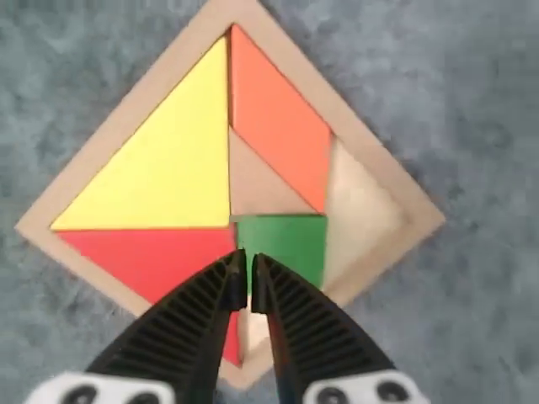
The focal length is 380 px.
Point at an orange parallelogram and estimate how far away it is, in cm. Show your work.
Pixel: (279, 118)
Opposite edges: (249, 145), (303, 96)
Apparent size = sqrt((303 - 249)**2 + (145 - 96)**2) = 73 px
True size ~ 2.7 cm
Distance = focal length * true size / apparent size = 380 * 2.7 / 73 = 14.1 cm
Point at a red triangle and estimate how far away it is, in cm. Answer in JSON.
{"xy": [144, 256], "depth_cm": 15.7}
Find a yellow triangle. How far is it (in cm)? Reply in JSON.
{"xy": [168, 167], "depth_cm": 14.8}
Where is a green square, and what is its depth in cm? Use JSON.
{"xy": [287, 244], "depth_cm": 16.3}
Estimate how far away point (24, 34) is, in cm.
14.1
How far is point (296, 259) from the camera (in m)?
0.166
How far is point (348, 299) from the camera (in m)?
0.176
